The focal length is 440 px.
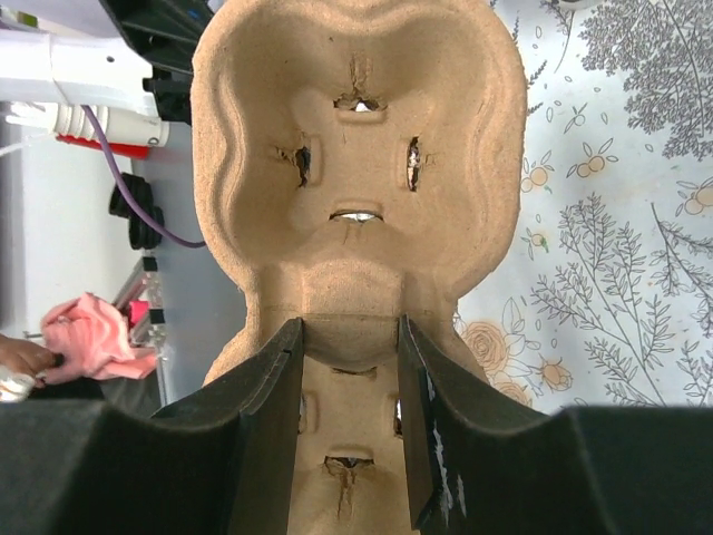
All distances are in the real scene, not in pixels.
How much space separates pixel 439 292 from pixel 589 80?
0.216 metres

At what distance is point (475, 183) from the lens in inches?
5.42

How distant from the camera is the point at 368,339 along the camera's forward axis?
0.146 meters

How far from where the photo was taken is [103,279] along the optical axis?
7.165ft

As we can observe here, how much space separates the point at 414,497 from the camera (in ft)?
0.345

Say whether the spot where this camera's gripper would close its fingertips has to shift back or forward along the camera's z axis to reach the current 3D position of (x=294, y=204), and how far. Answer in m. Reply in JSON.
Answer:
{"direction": "forward", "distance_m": 0.023}

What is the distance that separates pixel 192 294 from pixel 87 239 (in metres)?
1.827

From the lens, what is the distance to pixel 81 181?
2209mm

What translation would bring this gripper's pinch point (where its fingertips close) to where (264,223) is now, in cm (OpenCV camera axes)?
(-3.1, -3.6, 0.6)

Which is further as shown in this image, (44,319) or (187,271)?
(44,319)

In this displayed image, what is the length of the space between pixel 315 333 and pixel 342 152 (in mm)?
73

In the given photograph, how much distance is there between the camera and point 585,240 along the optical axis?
0.895 feet

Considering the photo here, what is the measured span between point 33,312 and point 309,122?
241.7cm

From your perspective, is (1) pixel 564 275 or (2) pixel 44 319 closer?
(1) pixel 564 275

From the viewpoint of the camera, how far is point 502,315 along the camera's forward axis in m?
0.313

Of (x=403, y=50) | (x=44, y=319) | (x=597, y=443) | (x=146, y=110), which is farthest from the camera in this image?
(x=44, y=319)

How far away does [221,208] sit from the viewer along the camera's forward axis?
13.9 centimetres

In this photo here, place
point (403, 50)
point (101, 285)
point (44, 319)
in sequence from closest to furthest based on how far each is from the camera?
point (403, 50) → point (44, 319) → point (101, 285)

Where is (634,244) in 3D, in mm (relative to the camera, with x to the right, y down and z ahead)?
(162, -16, 253)

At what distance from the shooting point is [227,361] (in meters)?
0.149

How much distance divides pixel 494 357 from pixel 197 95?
10.41 inches

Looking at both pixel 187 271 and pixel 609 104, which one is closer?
pixel 609 104

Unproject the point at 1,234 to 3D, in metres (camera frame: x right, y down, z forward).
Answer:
(-1.675, -0.178, 2.040)

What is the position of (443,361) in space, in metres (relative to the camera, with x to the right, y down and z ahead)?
(0.021, 0.021, 0.103)

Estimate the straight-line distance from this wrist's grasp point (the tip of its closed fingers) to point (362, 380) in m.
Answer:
0.027

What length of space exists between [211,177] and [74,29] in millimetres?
757

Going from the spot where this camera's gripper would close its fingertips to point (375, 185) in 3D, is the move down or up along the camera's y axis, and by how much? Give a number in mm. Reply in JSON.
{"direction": "up", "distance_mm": 53}
